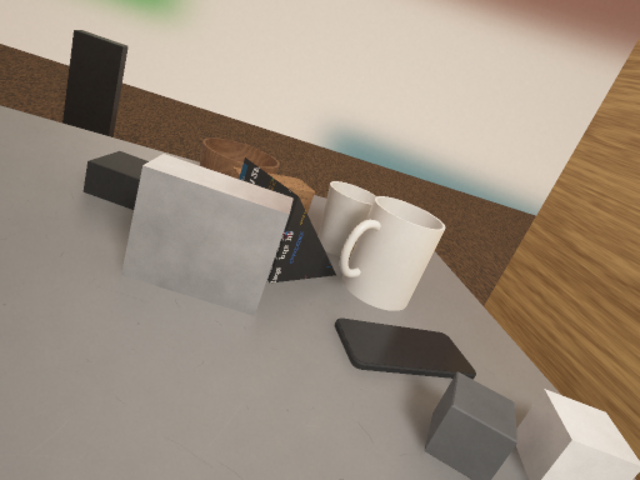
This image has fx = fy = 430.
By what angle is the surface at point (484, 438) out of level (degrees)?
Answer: About 90 degrees
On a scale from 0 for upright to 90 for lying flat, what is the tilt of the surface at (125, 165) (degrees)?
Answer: About 90 degrees
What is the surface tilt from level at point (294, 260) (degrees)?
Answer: About 90 degrees
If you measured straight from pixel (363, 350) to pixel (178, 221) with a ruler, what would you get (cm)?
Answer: About 20.5 centimetres
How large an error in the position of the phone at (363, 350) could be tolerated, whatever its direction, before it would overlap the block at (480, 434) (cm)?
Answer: About 4.5 centimetres
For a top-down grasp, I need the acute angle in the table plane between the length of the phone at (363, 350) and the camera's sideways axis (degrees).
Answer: About 15 degrees
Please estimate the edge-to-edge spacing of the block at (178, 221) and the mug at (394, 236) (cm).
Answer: About 8.3 centimetres
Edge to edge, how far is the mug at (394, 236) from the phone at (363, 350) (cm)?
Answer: About 4.1 centimetres
